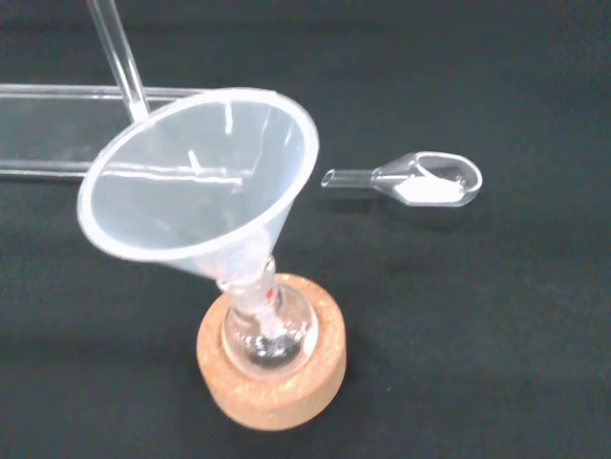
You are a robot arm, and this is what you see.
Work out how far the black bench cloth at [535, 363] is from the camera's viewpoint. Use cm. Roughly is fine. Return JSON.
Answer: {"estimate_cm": 32}
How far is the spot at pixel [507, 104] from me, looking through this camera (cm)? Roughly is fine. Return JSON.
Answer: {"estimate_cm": 47}
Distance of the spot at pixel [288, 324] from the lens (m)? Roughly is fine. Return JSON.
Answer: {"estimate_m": 0.29}
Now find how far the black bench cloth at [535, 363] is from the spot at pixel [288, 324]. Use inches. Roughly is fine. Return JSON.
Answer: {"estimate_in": 6}
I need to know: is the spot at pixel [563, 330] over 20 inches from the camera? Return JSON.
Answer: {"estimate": false}
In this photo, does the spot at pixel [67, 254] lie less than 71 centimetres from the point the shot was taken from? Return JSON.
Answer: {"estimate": true}
